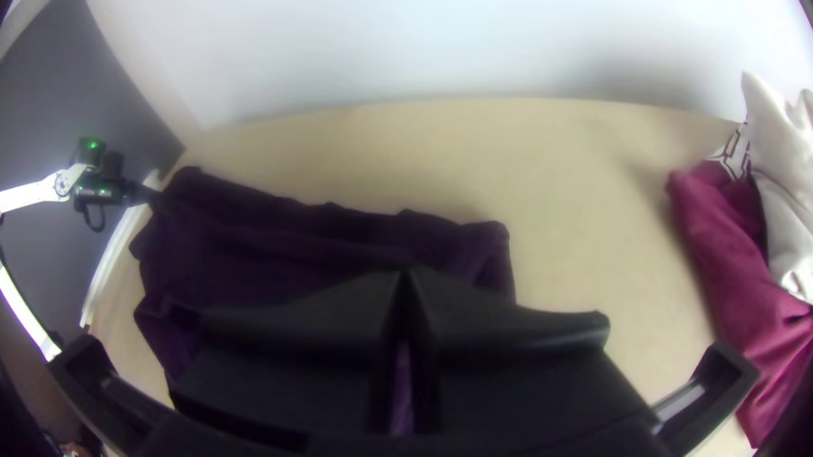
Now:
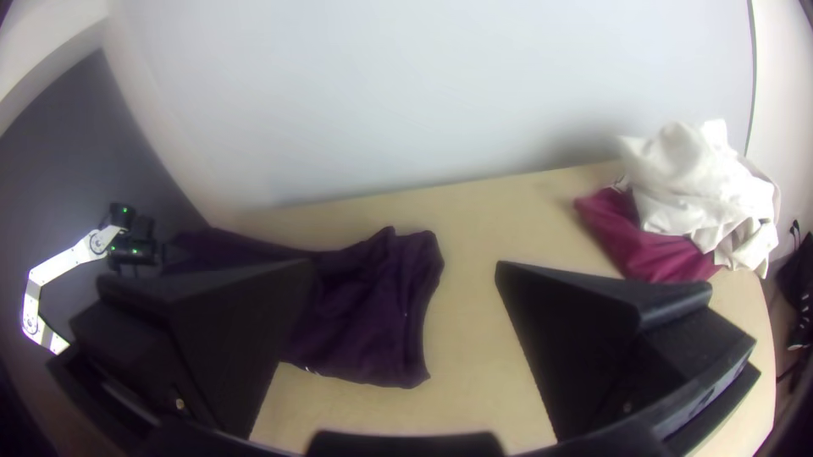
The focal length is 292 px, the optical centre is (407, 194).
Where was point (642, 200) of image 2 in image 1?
[784, 216]
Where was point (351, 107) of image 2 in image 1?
out of view
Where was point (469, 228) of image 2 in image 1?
[449, 183]
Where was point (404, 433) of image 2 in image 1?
out of view
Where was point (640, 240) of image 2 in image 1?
[775, 309]
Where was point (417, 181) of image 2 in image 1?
[396, 93]
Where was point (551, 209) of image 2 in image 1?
[617, 176]
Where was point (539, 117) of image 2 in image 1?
[592, 17]
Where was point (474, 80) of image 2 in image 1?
out of view
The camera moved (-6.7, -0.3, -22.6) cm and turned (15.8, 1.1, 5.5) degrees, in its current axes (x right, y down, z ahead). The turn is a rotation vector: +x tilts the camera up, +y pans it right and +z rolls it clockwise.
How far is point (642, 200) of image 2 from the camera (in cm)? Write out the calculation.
In image 1: (784, 216)
Lens distortion: too large to triangulate
Depth by eye ≈ 27.9 cm
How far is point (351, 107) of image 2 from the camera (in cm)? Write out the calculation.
In image 1: out of view, so can't triangulate
Depth by eye ≈ 65.4 cm
